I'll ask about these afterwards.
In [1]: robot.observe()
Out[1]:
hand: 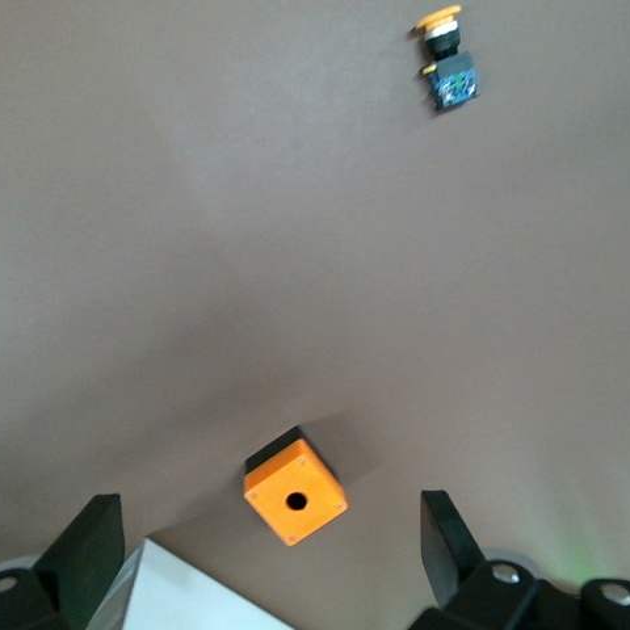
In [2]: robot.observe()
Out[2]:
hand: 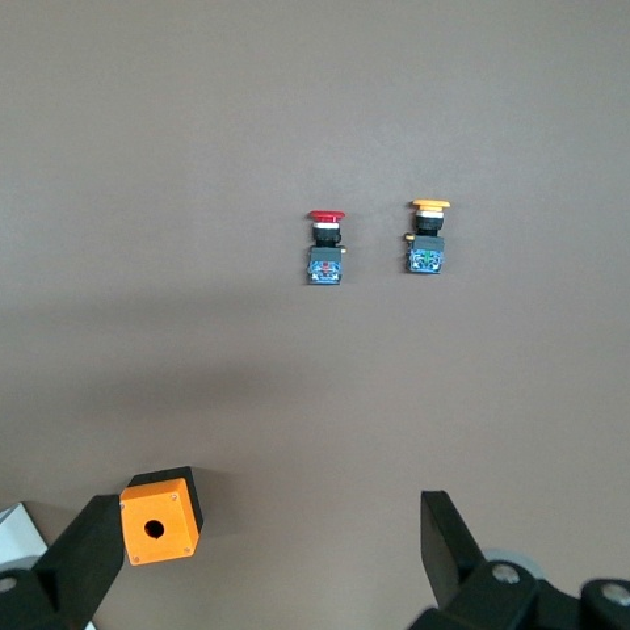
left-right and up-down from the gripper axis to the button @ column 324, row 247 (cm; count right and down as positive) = (3.6, -8.9)
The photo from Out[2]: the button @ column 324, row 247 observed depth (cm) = 53.8
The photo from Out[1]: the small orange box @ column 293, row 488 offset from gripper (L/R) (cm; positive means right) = 0.3
